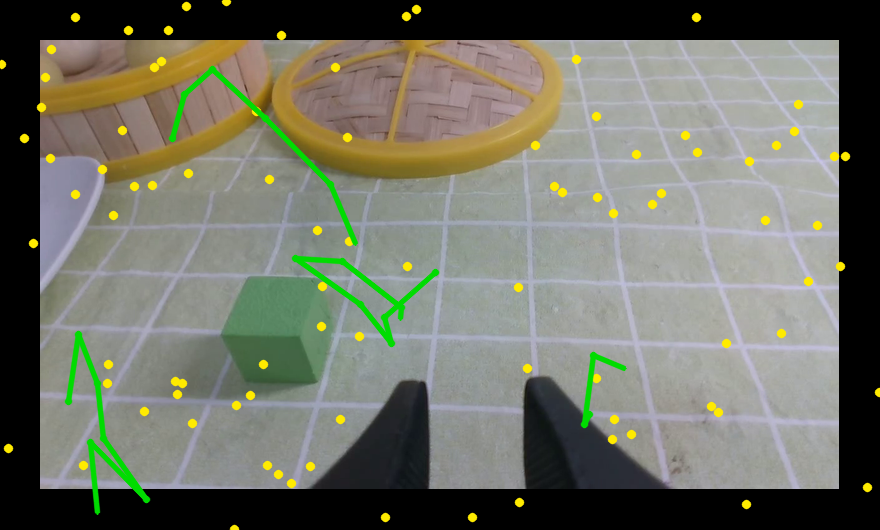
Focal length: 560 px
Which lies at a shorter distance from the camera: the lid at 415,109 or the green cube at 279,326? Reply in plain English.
Between the lid at 415,109 and the green cube at 279,326, the one closer to the camera is the green cube.

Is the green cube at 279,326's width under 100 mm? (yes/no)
Yes

